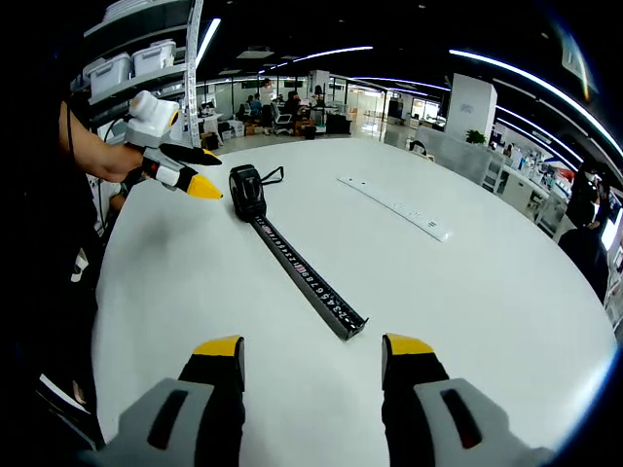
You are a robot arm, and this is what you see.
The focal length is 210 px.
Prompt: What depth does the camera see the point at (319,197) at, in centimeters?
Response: roughly 41.2 cm

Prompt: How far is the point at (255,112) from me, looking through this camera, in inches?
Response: roughly 179.1 in

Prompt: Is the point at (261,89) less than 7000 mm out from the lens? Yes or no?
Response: yes

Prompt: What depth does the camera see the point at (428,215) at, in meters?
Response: roughly 0.389 m

